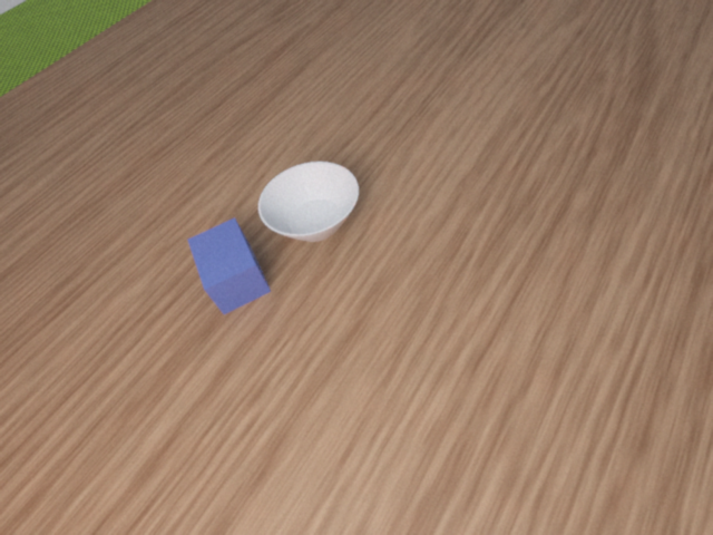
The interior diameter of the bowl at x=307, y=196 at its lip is 95 millimeters.
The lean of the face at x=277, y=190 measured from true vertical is 30 degrees.
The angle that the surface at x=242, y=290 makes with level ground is 90 degrees.
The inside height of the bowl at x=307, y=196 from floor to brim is 32 millimeters.
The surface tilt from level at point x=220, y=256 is 0 degrees.
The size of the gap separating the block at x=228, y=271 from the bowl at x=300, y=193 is 22 millimeters.
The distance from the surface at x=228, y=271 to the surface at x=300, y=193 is 127 millimeters.
